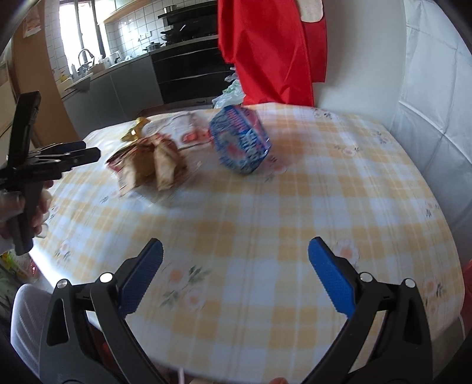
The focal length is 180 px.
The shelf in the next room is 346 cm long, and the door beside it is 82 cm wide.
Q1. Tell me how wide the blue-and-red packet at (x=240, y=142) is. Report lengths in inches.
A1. 3.4 inches.

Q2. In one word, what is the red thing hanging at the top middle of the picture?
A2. Cloth

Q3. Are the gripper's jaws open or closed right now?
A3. The gripper's jaws are open.

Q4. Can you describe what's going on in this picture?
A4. A pair of dark gripper fingers reaches over a surface with a pale, flower-patterned covering. Several shiny packets lie towards the far side, and a bright red cloth hangs behind them. A black device is visible at the left edge.

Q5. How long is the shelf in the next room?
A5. The shelf in the next room is 346 cm long.

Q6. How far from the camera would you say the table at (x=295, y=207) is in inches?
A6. 9.7 inches.

